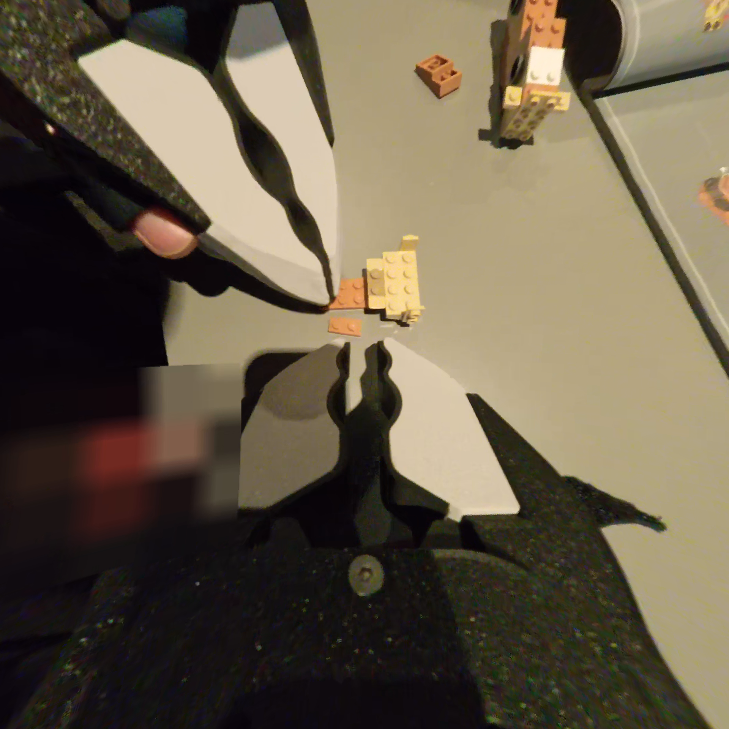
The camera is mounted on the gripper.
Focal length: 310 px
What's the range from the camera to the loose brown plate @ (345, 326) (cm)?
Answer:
15.3
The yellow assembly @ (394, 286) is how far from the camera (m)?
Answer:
0.145
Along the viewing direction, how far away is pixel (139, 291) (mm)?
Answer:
156
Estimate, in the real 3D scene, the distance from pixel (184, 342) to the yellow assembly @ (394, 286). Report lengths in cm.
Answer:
10.7
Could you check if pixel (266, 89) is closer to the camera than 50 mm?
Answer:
No
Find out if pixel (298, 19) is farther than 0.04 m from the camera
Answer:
Yes
